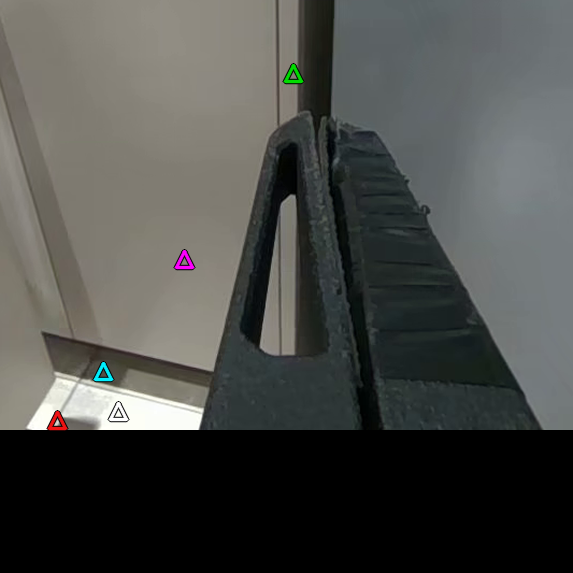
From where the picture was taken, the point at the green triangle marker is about 0.631m away.
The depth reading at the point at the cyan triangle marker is 1.109m.
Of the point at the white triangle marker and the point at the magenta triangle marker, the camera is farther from the point at the white triangle marker.
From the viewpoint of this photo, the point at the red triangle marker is 1.044m away.
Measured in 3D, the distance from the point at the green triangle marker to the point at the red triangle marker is 0.691m.
